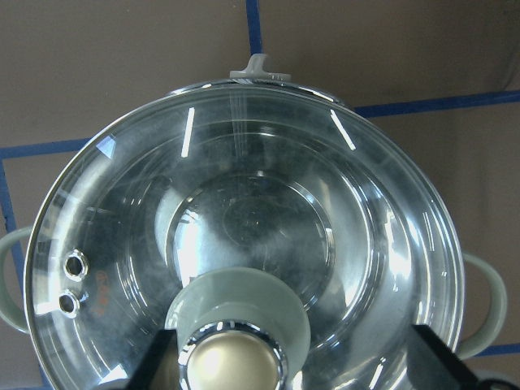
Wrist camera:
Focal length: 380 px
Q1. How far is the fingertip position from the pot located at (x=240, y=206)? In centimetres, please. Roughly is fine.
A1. Roughly 11 centimetres

